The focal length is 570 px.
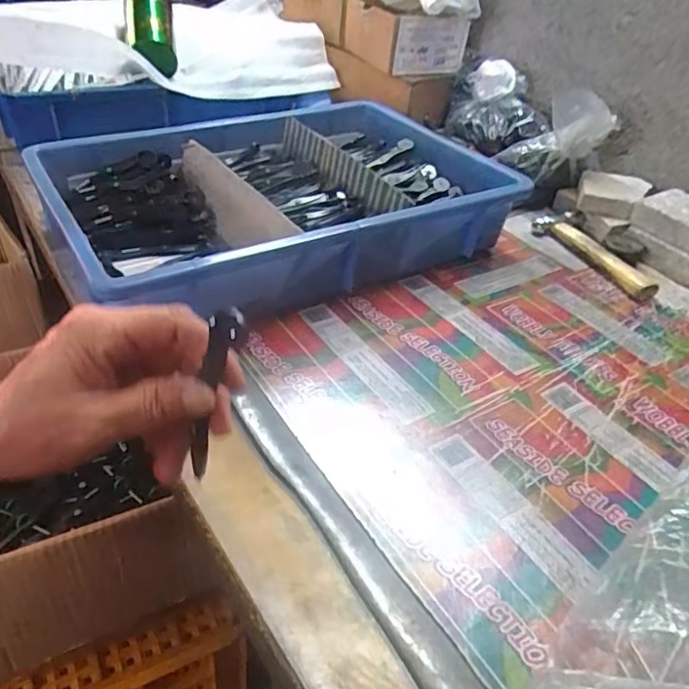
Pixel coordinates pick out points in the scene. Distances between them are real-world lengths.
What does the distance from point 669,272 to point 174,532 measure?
562 millimetres

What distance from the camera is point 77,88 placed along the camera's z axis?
0.779 meters

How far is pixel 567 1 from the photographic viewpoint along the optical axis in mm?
722

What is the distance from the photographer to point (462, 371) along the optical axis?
0.464 m

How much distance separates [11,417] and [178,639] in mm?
524

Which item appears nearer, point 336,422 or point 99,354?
point 99,354

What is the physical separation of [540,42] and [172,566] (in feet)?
2.498

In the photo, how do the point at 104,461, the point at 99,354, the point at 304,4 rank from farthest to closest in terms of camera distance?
1. the point at 304,4
2. the point at 104,461
3. the point at 99,354

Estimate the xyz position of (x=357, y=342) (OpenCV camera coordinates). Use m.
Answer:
(0.010, -0.002, 0.485)

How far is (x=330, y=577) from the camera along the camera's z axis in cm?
31.6

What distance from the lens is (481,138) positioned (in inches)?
29.08

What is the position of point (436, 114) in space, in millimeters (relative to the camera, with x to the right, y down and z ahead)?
(127, -321, 815)

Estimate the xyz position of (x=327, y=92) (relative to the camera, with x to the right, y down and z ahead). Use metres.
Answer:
(-0.028, -0.382, 0.871)

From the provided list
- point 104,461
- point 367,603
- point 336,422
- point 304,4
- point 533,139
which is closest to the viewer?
point 367,603

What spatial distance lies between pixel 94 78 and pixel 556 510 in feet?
2.558

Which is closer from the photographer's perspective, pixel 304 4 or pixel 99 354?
pixel 99 354

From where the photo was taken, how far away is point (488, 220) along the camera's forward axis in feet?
1.902

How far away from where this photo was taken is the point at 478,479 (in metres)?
0.383

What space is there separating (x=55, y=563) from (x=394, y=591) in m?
0.324

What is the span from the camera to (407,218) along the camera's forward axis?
50.6 cm

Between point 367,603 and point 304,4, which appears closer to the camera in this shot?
point 367,603

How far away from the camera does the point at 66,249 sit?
1.848ft

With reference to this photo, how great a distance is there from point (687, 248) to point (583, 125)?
17.6 centimetres
